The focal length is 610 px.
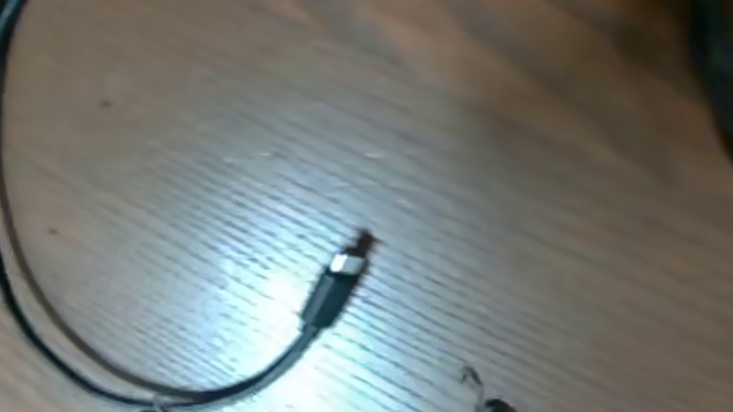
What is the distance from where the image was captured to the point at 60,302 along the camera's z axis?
21.6 centimetres

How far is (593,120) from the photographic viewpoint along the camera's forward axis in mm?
167

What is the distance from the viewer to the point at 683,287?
0.560ft

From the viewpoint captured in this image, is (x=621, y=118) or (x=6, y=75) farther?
(x=6, y=75)

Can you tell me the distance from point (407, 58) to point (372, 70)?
0.010 meters

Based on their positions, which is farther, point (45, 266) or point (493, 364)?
point (45, 266)

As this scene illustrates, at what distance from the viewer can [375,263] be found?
7.38 inches

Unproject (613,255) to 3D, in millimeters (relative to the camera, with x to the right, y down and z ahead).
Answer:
(67, 14, 173)

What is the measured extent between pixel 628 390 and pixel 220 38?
0.158 metres

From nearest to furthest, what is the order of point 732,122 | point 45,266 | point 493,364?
point 732,122 → point 493,364 → point 45,266

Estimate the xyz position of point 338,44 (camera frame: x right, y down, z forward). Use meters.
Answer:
(-0.008, -0.046, 0.177)

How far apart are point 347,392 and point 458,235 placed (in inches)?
2.56

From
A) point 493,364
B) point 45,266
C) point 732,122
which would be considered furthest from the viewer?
point 45,266

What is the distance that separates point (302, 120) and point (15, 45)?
105 millimetres

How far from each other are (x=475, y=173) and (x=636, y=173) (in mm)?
41

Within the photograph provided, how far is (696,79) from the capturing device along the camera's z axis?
6.32 inches

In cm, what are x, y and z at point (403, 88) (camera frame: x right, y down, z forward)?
(1.0, -3.3, 17.5)

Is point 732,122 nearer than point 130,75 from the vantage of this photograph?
Yes

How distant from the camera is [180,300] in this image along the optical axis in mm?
205

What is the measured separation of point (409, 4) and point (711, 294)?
112mm

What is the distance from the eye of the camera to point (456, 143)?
0.175 meters

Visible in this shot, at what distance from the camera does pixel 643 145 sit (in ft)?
0.544

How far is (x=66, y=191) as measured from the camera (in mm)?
206
